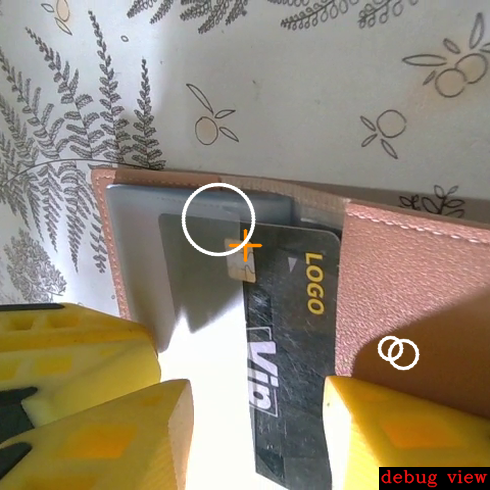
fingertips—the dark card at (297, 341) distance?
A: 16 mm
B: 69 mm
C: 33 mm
A
